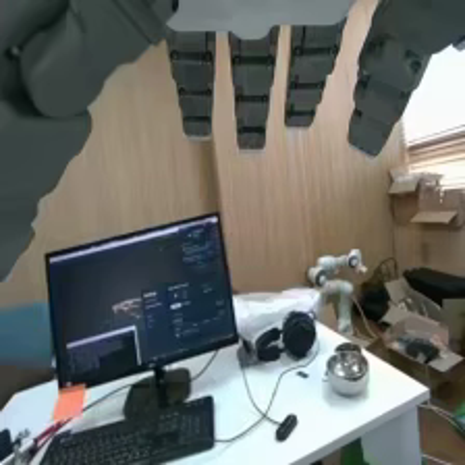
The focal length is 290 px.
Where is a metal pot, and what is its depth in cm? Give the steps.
Position in the image: (347, 370)
Endpoints: (326, 369), (368, 369)
Span in pixels = 368 - 326 = 42 px
Physical span ~ 10.6 cm
Distance from the camera = focal length * physical span / span in pixels = 290 * 10.6 / 42 = 73.2 cm
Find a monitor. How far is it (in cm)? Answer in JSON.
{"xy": [146, 302], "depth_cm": 87.5}
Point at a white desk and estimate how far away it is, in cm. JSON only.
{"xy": [310, 420], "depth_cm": 68.5}
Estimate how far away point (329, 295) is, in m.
2.695
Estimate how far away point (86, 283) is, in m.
0.854
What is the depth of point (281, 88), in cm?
267.6
